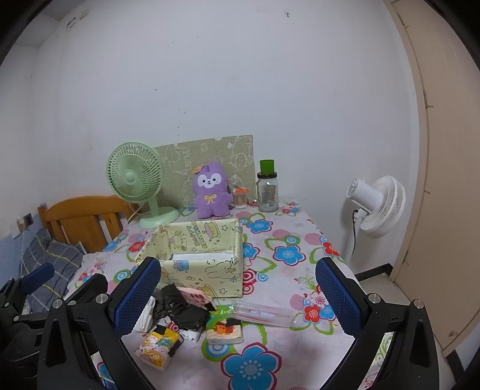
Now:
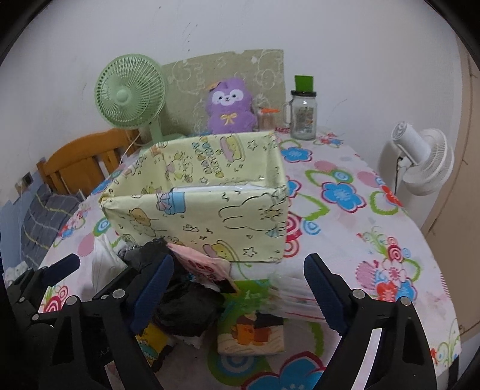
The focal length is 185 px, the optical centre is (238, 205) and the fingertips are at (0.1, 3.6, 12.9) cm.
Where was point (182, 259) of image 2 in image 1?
[186, 293]
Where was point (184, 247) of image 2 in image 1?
[186, 288]
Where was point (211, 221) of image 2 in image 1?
[201, 274]
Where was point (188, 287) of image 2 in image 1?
[190, 306]
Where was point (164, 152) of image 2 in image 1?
[167, 230]
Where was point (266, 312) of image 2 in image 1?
[231, 319]
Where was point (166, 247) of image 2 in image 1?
[176, 288]
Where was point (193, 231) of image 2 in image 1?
[191, 279]
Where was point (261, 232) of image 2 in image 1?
[227, 280]
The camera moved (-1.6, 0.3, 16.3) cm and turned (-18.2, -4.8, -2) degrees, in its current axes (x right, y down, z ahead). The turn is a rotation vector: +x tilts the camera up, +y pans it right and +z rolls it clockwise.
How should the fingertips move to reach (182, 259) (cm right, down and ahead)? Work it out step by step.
In image 1: (186, 293)
Lens distortion: too large to triangulate
Estimated depth ≈ 16.3 cm
Right of the camera ≈ -5.3 cm
Down from the camera ≈ 5.1 cm
Offset = (right, down, depth) - fingertips = (-5.3, 5.1, 16.3) - (0.1, 3.6, 12.9) = (-5.4, 1.5, 3.4) cm
Between the fingers? no
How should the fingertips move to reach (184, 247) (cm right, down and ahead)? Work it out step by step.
In image 1: (186, 288)
Lens distortion: too large to triangulate
Estimated depth ≈ 16.4 cm
Right of the camera ≈ -5.1 cm
Down from the camera ≈ 3.9 cm
Offset = (right, down, depth) - fingertips = (-5.1, 3.9, 16.4) - (0.1, 3.6, 12.9) = (-5.2, 0.3, 3.5) cm
Between the fingers? no
